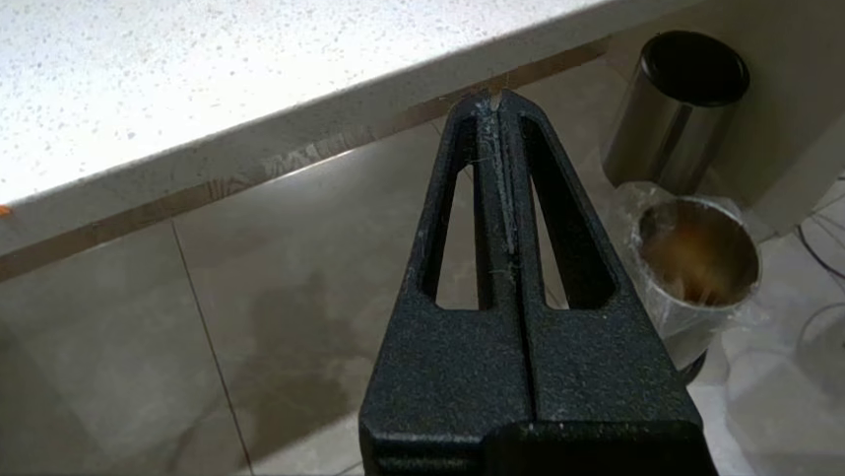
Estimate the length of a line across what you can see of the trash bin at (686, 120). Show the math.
True size ≈ 19.8 cm
Opposite edges: (625, 97), (723, 134)
Apparent size = √((723 - 625)² + (134 - 97)²) = 105 px
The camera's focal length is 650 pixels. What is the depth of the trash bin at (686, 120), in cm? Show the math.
Distance from the camera = focal length × true size / apparent size = 650 × 19.8 / 105 = 122.6 cm
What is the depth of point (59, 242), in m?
1.267
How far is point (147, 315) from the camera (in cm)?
117.6
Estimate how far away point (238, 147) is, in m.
0.377
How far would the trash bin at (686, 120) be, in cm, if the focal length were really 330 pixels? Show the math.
Distance from the camera = focal length × true size / apparent size = 330 × 19.8 / 105 = 62.2 cm
